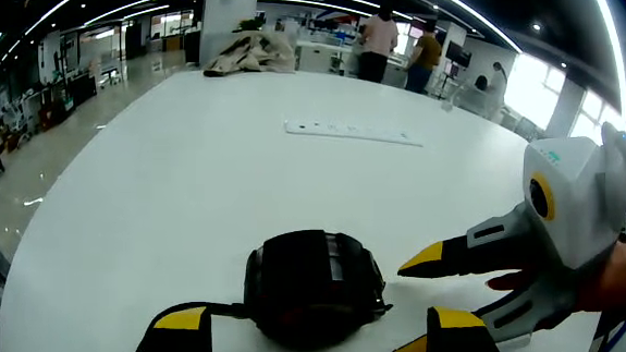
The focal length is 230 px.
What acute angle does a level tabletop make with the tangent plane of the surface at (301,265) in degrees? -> 14
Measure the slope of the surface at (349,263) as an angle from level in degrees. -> 26
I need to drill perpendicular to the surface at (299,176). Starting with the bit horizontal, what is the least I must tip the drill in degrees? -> 90
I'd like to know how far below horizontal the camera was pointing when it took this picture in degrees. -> 36
